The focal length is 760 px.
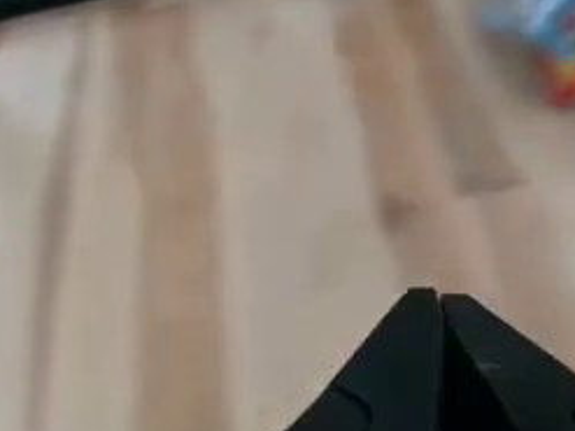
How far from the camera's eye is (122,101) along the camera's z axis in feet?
1.71

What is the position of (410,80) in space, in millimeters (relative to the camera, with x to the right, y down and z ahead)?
(79, -86, 475)

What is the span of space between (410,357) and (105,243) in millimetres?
375

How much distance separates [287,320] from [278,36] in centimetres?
23.6

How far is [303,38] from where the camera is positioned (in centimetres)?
52.5

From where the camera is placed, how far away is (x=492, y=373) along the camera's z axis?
0.08 metres

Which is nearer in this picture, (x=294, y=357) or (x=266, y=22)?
(x=294, y=357)

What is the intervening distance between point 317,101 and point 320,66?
1.38 inches

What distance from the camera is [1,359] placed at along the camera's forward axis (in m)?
0.40

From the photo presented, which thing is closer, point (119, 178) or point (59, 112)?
point (119, 178)

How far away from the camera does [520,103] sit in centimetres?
44.0

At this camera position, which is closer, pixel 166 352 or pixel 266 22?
pixel 166 352

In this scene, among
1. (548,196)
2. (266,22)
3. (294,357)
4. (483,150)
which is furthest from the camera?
(266,22)

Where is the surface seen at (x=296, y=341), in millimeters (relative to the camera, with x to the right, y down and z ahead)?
(5, 60, 369)

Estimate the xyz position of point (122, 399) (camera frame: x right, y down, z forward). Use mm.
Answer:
(-77, 87, 370)

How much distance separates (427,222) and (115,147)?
210 mm

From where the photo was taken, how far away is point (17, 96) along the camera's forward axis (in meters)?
0.55

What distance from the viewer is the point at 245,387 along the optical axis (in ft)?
1.18

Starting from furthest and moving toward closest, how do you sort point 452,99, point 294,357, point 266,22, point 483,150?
point 266,22
point 452,99
point 483,150
point 294,357

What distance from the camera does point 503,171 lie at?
0.41 meters

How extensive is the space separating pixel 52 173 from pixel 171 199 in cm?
8.8

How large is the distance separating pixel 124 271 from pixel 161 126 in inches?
4.50

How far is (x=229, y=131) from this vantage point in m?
0.48
